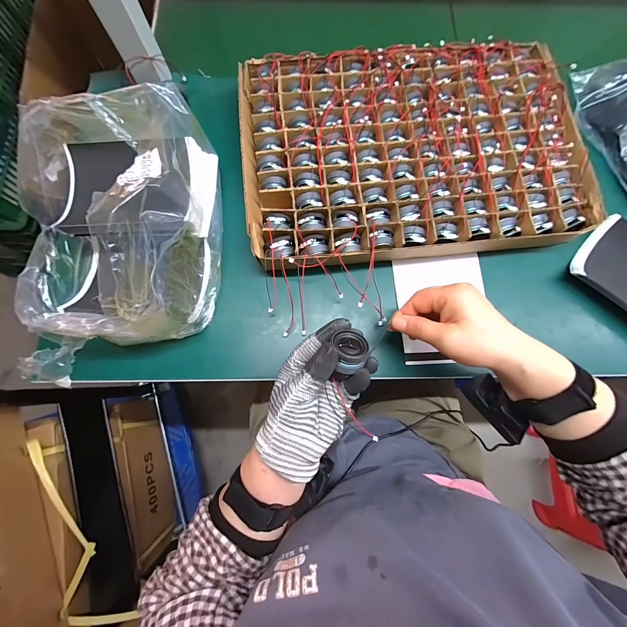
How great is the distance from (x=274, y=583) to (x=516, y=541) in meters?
0.189

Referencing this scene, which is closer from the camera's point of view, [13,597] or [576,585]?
[576,585]

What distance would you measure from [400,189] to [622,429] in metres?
0.314

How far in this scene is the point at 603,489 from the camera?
245mm

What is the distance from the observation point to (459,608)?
0.183 meters

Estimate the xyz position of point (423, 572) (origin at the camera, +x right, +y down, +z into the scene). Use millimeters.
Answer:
(79, 187, 208)

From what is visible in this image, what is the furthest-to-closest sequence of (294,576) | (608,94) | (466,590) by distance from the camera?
(608,94) → (294,576) → (466,590)

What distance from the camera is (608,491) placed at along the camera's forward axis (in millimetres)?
243

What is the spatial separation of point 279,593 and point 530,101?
0.594 meters

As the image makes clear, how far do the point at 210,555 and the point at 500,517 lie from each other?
0.251 meters

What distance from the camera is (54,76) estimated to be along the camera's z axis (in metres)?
0.668

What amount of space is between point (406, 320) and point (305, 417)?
0.135 metres

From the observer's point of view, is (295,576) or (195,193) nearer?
(295,576)

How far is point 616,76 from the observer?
40.7cm

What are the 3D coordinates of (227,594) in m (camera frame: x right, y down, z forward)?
(-0.074, 0.241, 0.249)

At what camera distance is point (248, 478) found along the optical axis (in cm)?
26.7

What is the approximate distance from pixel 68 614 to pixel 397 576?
0.595 meters

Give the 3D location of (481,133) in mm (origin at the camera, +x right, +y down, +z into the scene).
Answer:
(219, -234, 377)

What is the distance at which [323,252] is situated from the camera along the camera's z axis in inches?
13.63

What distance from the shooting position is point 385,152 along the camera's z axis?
1.184ft

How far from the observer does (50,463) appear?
1.646 ft

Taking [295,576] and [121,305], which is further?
[121,305]

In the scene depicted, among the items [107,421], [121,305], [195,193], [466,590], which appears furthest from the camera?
[107,421]
